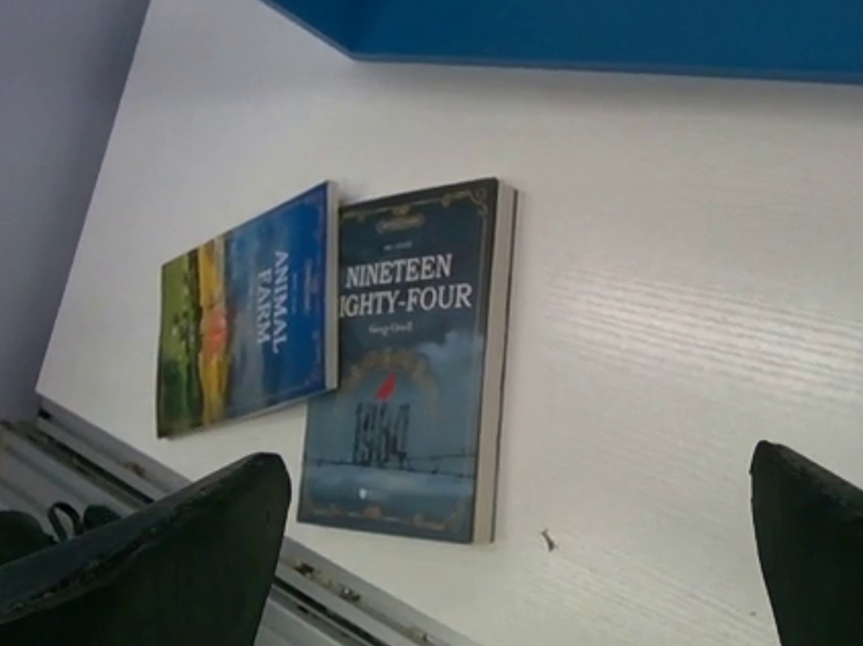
In a straight line, how far is the book at x=402, y=443 from the fingertips?
Answer: 333 mm, roughly.
